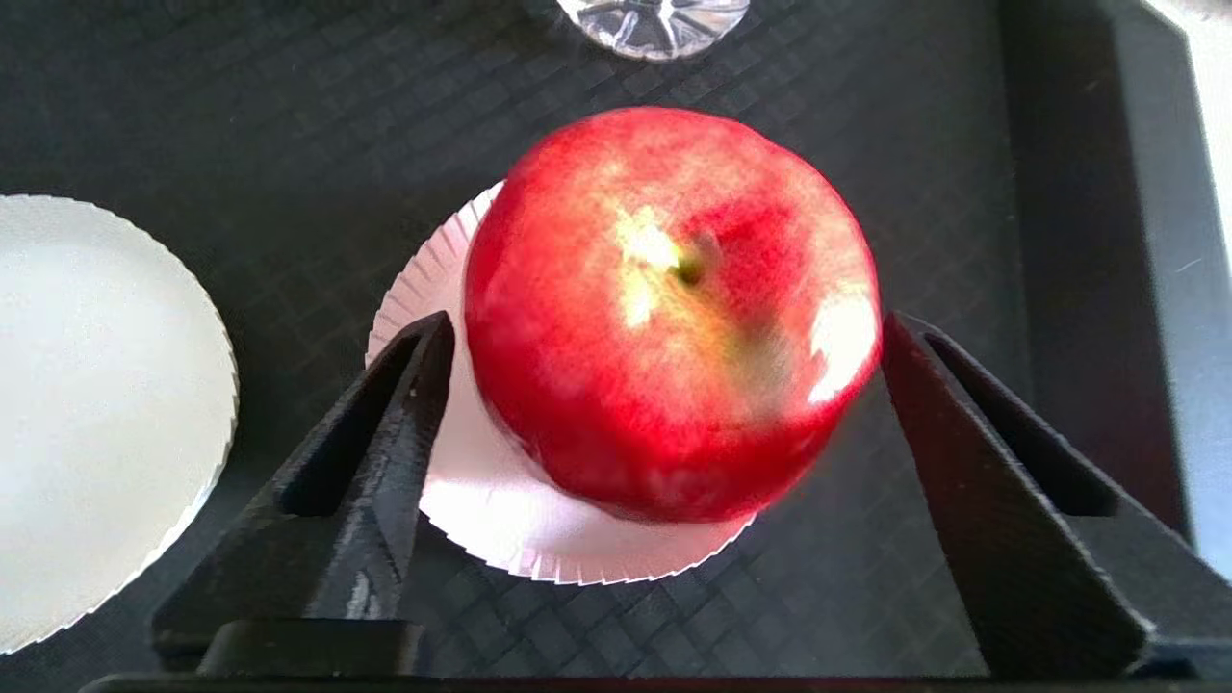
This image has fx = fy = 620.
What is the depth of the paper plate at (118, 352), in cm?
15.0
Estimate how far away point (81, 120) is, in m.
0.174
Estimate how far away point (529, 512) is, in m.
0.148
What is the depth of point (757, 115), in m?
0.193
